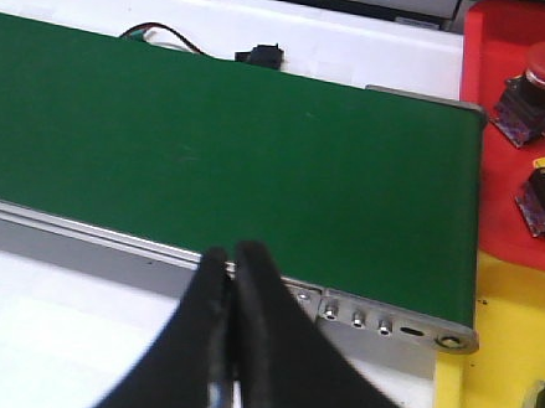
Q1. How far does the arm still need to advance before the fingertips are even with the yellow tray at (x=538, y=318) (inches)? No need to be exact. Number only.
A1. 9

Q2. Is the yellow tray leftward or rightward of the gripper?
A2. right

Q3. To center the gripper's aim on the yellow tray, which vertical direction in the camera picture?
A3. down

